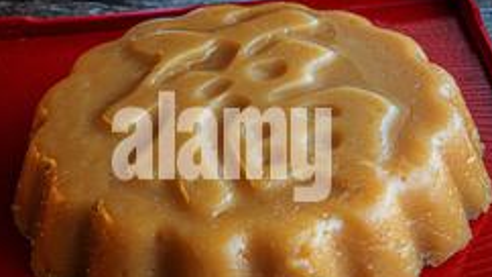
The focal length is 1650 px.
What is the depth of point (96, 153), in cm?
54.1
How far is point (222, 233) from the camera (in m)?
0.51
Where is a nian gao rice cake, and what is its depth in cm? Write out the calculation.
Position in the image: (236, 214)
Edge pixels: (17, 194), (480, 153)
Size in pixels = sqrt((480 - 17)**2 + (194 - 153)**2) = 465 px
Physical size ~ 15.1 cm
Depth = focal length * physical size / size in pixels = 1650 * 15.1 / 465 = 53.6 cm
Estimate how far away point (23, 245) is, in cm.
56.5
